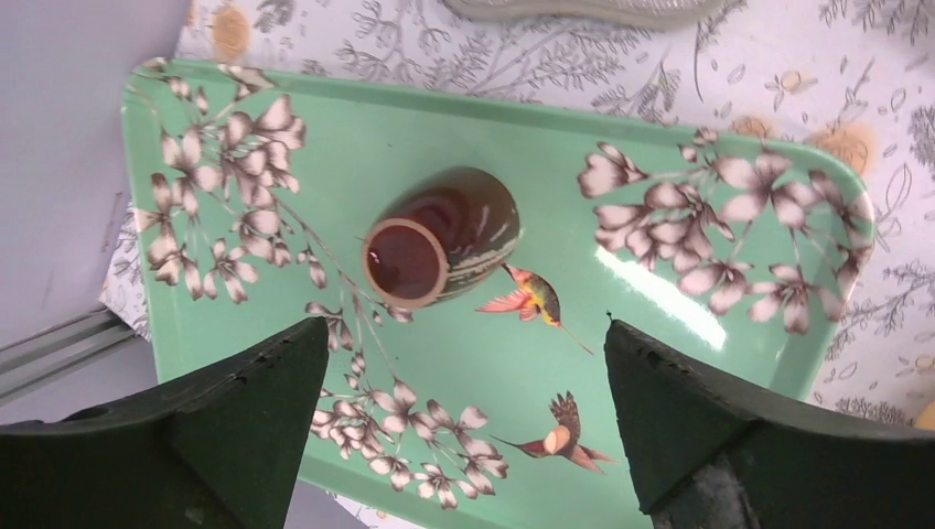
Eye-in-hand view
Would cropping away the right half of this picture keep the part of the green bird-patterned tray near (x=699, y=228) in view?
No.
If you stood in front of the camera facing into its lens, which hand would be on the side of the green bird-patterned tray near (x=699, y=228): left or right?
Left.
